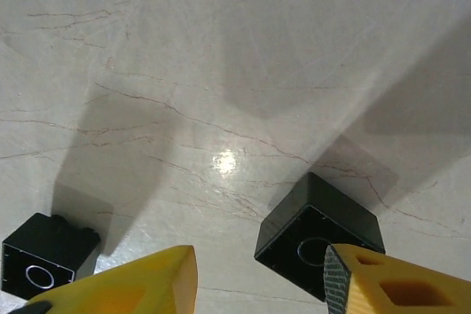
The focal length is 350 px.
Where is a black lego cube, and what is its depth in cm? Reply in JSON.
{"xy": [316, 215], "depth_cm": 11.0}
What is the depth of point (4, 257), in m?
0.14
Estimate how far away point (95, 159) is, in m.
0.14
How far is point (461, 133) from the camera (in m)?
0.12
